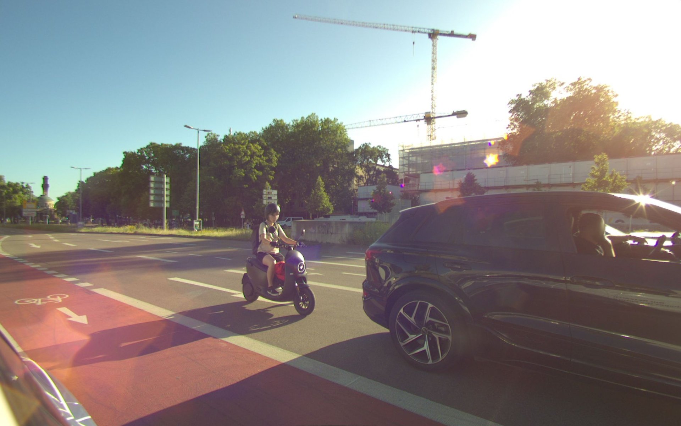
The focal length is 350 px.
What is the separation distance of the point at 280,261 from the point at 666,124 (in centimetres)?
7276

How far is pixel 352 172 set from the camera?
79.9 m

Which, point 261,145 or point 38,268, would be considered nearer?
point 38,268

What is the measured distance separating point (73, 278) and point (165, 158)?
236 ft

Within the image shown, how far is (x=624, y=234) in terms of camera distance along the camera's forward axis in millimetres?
3732

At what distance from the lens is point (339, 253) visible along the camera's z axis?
45.4ft

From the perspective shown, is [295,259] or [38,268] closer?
[295,259]

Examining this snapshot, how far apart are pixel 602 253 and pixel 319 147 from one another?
77.6m

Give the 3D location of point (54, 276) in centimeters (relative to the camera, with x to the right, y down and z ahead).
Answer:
(-735, 165, 927)

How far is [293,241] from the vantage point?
5.89 meters

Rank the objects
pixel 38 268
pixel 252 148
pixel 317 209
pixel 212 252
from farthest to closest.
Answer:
pixel 252 148 > pixel 317 209 > pixel 212 252 > pixel 38 268

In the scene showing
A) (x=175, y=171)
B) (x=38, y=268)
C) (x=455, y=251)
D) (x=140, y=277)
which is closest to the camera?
(x=455, y=251)

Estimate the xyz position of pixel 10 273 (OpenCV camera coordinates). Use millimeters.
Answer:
(-9234, 1687, 10049)

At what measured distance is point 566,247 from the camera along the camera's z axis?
2.61 m

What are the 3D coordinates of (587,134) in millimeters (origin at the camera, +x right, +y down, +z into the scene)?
(33128, -9865, 46496)

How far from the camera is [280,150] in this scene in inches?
2814

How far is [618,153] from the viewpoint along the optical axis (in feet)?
149

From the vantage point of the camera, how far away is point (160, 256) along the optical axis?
45.8ft

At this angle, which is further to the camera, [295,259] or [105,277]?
[105,277]

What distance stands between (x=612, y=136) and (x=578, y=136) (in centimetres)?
616

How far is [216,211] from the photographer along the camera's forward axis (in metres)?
68.9

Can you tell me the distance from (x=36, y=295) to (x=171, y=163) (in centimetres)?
7467

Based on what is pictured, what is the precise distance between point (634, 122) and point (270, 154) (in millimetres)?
60224
